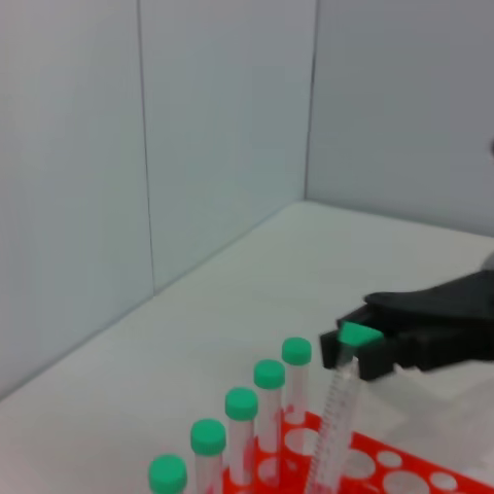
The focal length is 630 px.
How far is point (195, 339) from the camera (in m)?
0.65
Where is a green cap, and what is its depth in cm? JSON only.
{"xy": [208, 431], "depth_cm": 36.5}
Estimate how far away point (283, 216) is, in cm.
92.7
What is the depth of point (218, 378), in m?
0.59
